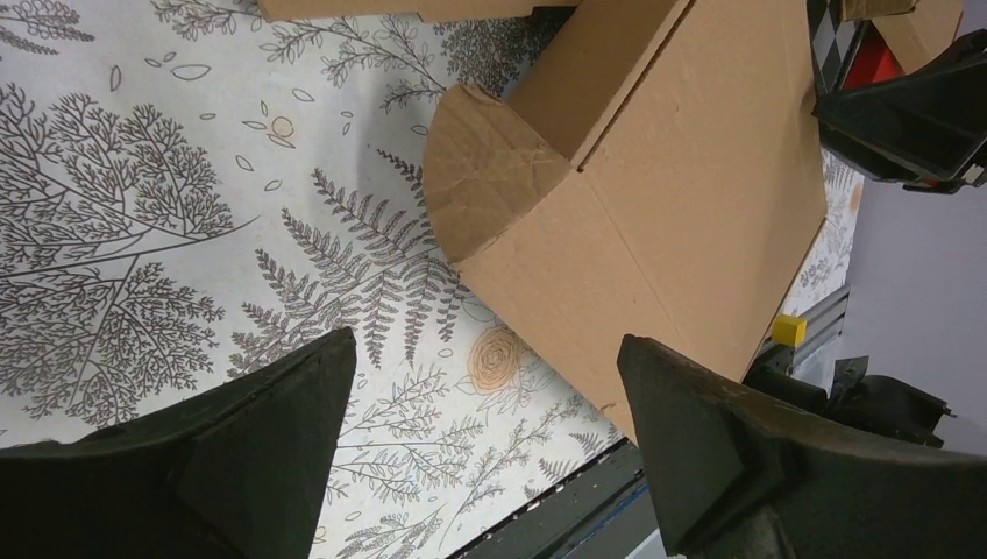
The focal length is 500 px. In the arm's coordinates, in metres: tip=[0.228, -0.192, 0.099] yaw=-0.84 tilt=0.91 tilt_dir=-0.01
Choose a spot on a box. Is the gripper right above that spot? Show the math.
Box: pixel (625, 197)
Spot straight below the gripper: (355, 288)
Offset right in the image ≈ 0.085 m
Offset up in the image ≈ 0.039 m
Image right, in the arm's axes = (cos(yaw), sin(yaw)) = (cos(-0.84), sin(-0.84)) = (0.667, -0.745)
Image up, in the arm's axes = (-sin(yaw), cos(yaw)) = (0.745, 0.667)
Move = offset right · image right + offset up · image up = 0.085 · (0.667, -0.745) + 0.039 · (0.745, 0.667) = (0.086, -0.037) m
New position = tip + move = (0.228, -0.192) + (0.086, -0.037) = (0.314, -0.229) m
Length of the move = √(0.086² + (-0.037)²) = 0.094 m
Lined up (within 0.02 m)? 0.094 ≥ 0.02, so no
